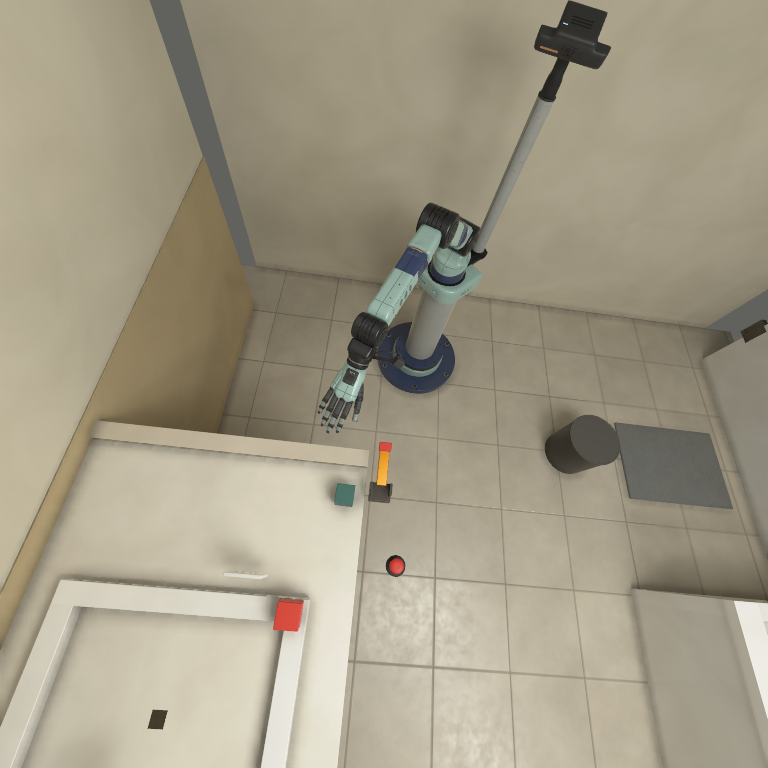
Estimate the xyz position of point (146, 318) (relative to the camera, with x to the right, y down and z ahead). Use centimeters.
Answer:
(-78.4, -21.6, 120.6)

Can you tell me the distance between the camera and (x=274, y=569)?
940mm

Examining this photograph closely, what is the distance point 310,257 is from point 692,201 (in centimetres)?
204.6

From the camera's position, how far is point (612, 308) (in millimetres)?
2530

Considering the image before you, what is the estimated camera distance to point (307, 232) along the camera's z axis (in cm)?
214.5

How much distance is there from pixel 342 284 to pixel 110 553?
1928 mm

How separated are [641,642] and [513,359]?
156.4 cm

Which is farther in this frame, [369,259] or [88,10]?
[369,259]

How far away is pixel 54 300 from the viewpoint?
85.2 cm

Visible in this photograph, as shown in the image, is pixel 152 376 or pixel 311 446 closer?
pixel 311 446

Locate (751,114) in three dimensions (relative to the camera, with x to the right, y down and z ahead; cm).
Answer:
(144.3, -105.8, 143.5)

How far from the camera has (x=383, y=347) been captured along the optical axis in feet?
7.30

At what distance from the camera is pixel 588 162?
1.65 metres

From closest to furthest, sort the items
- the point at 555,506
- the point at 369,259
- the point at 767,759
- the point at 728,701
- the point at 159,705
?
the point at 159,705
the point at 767,759
the point at 728,701
the point at 555,506
the point at 369,259

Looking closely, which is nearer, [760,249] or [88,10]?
[88,10]

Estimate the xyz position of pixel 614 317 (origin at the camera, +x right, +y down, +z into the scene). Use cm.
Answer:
(163.5, -47.2, 259.2)

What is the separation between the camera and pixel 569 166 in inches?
65.95

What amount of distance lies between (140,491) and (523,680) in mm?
1767

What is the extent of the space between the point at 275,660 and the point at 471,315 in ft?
6.97

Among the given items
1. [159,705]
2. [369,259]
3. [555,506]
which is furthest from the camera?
[369,259]

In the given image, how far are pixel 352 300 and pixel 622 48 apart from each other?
65.25 inches

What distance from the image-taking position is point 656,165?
64.56 inches

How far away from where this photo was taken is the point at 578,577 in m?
1.84
